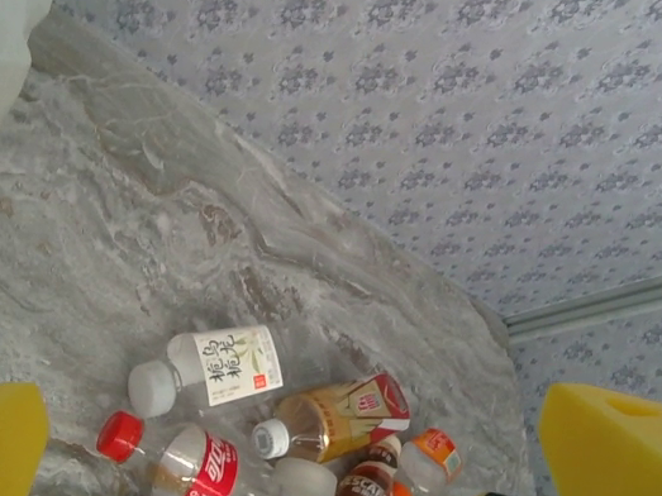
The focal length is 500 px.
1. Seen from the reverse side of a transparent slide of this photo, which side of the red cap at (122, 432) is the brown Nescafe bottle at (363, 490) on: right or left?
left
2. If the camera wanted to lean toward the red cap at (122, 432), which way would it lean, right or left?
left
